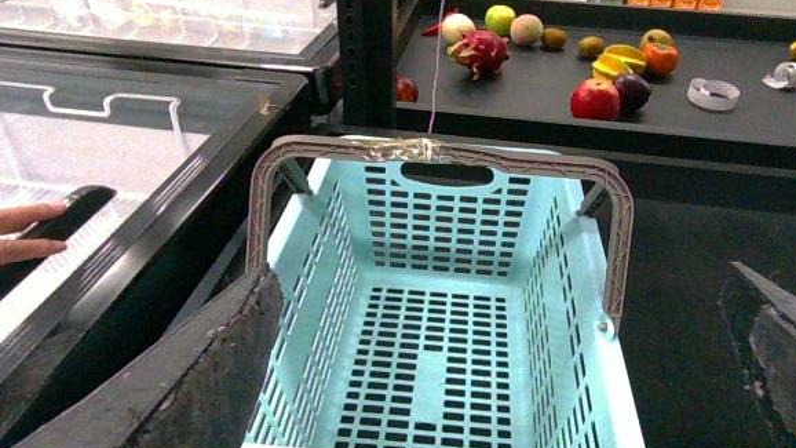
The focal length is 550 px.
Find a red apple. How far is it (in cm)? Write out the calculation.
Pixel: (595, 99)
Edges: (570, 99), (620, 99)
Size in pixels = 620 − 570 = 50 px
Physical size ≈ 9.6 cm
Depth = focal length × physical size / size in pixels = 550 × 9.6 / 50 = 105.6 cm
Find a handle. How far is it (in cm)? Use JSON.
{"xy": [427, 150], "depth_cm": 40.4}
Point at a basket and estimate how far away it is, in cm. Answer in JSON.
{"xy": [448, 361], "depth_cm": 61.7}
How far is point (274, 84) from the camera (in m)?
0.888
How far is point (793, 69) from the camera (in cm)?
128.1
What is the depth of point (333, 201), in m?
0.612
